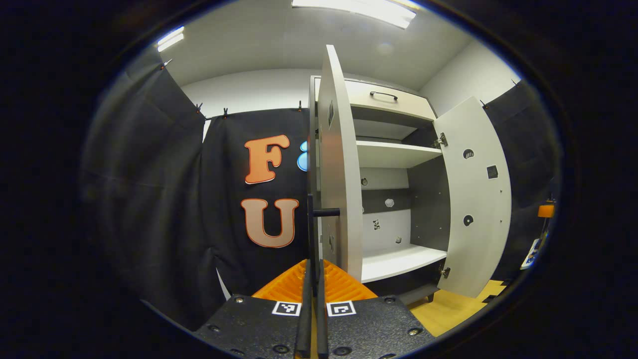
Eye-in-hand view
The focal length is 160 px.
If I'm looking through this camera, how far away is the surface at column 283, row 145? Roughly is fine. Reply in plain English.
The camera is separated from the surface at column 283, row 145 by 602 millimeters.

how far between the surface at column 284, row 216 and the surface at column 272, row 152
Roughly is fine. Reply in plain English.
Measured in 3D, the distance from the surface at column 284, row 216 to the surface at column 272, row 152 is 284 millimeters.

How far back from the lens is the surface at column 272, row 152? Roughly is fine. Reply in plain English.
The distance from the camera to the surface at column 272, row 152 is 600 millimeters.

